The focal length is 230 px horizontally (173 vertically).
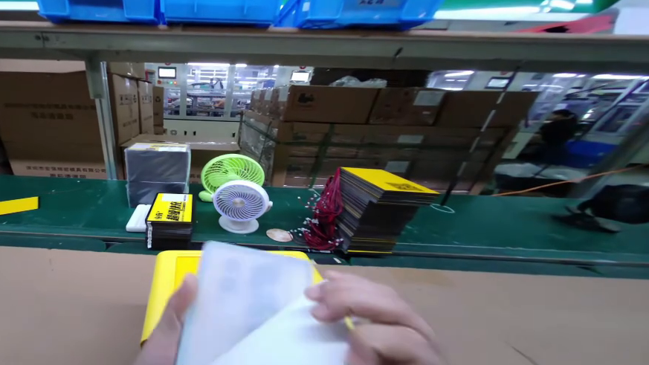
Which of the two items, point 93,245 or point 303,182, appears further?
point 303,182

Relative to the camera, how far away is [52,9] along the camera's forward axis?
231 millimetres

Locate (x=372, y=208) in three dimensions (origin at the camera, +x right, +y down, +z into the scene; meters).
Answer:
(0.092, 0.074, 0.658)

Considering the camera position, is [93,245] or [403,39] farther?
[403,39]

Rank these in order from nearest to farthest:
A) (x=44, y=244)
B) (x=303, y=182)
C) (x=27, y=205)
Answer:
(x=44, y=244), (x=27, y=205), (x=303, y=182)

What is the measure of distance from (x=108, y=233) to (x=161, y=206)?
20.1cm

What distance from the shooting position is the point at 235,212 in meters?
0.622

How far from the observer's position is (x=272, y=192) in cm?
100.0

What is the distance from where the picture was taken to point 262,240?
0.667 meters

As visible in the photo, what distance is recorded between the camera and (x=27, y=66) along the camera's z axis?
46.5 cm

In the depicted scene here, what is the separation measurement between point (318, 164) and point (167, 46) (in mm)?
902

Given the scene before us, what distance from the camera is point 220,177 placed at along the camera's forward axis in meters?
0.773

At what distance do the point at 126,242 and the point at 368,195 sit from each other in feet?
2.021

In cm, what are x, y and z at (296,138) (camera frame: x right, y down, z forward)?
(-10.4, -25.1, 109.1)

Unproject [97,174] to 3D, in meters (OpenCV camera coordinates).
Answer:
(-0.986, -0.030, 0.786)

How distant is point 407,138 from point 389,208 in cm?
77.4

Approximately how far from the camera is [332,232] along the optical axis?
75.6 centimetres

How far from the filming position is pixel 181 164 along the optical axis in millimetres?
611

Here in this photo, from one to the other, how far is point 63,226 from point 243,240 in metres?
0.535

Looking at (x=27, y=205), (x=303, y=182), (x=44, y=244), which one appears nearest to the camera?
(x=44, y=244)

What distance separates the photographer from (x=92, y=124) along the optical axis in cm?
66.9

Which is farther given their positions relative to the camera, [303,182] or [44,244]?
[303,182]

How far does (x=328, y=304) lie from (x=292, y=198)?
0.816 meters
